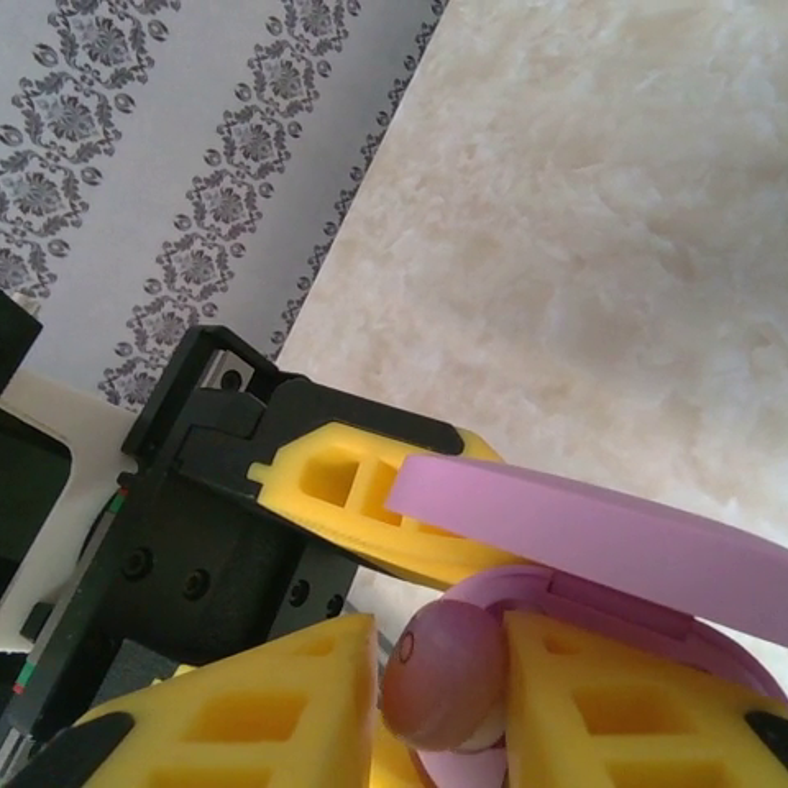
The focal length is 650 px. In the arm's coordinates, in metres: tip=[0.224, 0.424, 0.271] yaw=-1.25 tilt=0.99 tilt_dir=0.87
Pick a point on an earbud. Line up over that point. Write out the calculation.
Earbud: pixel (447, 677)
Spot straight below the gripper: (441, 644)
Gap right in the picture ≈ 0.008 m
Gap up in the picture ≈ -0.004 m
Picture right, in the arm's axes = (cos(yaw), sin(yaw)) = (cos(-1.25), sin(-1.25)) = (0.315, -0.949)
Picture up, in the arm's axes = (-sin(yaw), cos(yaw)) = (0.949, 0.315)
Move = gap right · picture right + gap up · picture up = 0.008 · (0.315, -0.949) + (-0.004) · (0.949, 0.315) = (-0.001, -0.009) m
New position = tip + move = (0.224, 0.424) + (-0.001, -0.009) = (0.223, 0.415) m
Distance to move = √((-0.001)² + (-0.009)²) = 0.009 m
Lined up before the move (within 0.02 m)? 0.009 < 0.02, so yes
